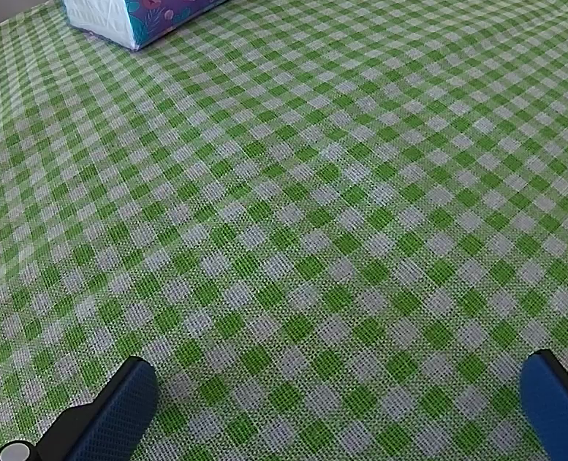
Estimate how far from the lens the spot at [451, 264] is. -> 0.119 meters
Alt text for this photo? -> A robot gripper's view of a green and white checked tablecloth with a colourful package at the far edge.
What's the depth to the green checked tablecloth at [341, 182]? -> 0.141 meters
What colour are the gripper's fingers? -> The gripper's fingers are blue and black.
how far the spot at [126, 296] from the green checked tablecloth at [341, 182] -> 0.075 meters
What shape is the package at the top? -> Roughly a rectangular block
